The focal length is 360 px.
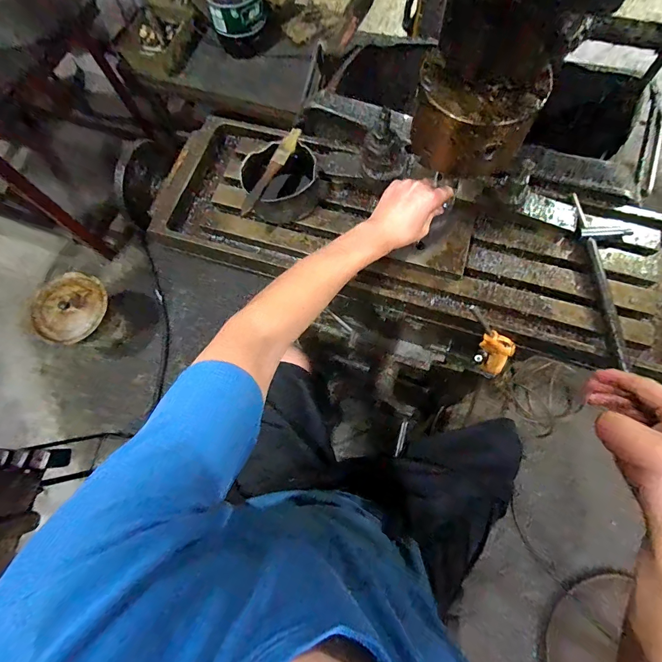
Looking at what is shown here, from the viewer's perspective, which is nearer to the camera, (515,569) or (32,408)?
(515,569)

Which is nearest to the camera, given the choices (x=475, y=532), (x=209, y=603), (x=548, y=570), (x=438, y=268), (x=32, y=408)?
(x=209, y=603)

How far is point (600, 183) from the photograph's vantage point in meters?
0.528

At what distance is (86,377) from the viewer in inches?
55.79

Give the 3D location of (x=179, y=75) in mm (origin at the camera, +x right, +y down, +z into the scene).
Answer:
(-537, -906, 1284)

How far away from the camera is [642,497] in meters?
0.289

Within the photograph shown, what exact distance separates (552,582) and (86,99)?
2862 millimetres

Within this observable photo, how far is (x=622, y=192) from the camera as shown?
52.2 cm

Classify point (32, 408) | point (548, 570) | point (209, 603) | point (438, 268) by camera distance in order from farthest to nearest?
1. point (32, 408)
2. point (548, 570)
3. point (438, 268)
4. point (209, 603)

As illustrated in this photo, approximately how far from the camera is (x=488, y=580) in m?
1.251

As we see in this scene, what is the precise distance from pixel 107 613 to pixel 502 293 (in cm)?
50.6

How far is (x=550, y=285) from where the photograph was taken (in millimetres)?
495

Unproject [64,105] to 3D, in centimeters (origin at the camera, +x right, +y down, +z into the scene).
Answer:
(-130.8, -110.7, 177.4)

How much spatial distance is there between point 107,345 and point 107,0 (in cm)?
153.8

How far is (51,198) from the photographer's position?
74.34 inches

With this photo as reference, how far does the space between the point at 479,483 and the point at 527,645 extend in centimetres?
93.0

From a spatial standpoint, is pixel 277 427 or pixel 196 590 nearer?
pixel 196 590

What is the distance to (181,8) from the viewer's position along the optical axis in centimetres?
132.1

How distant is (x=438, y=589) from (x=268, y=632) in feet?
1.530

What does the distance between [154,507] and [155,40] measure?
1641 millimetres

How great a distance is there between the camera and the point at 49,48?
1172mm

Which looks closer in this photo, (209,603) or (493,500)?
(209,603)

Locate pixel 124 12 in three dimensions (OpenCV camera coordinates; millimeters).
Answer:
(-945, -1460, 1658)
